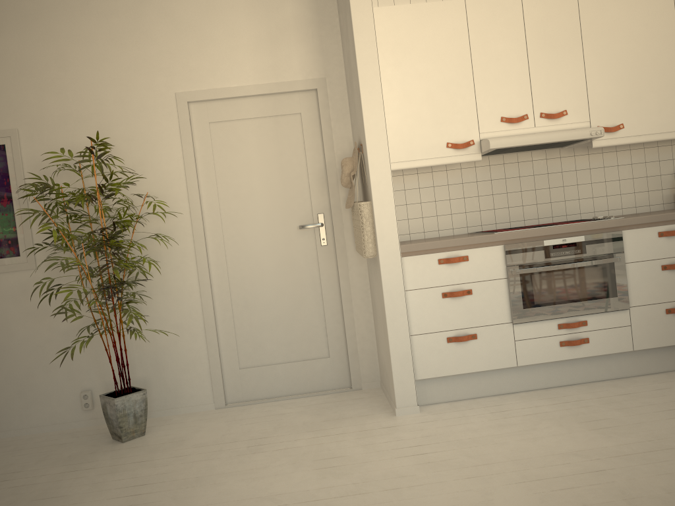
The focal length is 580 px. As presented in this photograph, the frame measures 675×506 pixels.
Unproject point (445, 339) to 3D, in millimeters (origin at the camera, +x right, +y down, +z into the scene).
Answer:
(604, 510, 3277)

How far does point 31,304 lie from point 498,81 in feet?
10.4

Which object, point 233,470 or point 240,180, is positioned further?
point 240,180

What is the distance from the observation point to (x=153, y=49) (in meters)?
3.67

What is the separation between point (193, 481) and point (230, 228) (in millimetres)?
1631

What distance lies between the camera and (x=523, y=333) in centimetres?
331

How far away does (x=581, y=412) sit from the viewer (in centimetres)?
295

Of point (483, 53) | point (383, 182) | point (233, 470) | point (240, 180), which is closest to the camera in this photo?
point (233, 470)

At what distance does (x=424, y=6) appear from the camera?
136 inches

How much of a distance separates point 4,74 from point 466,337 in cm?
321

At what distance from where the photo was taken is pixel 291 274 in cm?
380

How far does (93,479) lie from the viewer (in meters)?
2.81

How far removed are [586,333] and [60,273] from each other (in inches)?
126

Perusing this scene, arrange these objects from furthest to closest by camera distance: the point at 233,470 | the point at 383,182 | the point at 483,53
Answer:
the point at 483,53 → the point at 383,182 → the point at 233,470

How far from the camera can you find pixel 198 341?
12.3 feet

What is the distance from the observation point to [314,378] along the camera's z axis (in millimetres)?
3826

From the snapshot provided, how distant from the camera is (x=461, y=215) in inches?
151

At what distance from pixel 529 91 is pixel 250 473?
8.66ft

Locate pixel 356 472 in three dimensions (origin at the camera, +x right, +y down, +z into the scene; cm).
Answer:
(8, 97, 254)

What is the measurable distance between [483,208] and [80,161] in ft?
8.14

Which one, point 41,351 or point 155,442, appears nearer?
point 155,442

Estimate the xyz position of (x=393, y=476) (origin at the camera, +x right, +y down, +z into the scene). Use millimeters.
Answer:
(237, 959, 2459)

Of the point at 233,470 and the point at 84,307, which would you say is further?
the point at 84,307
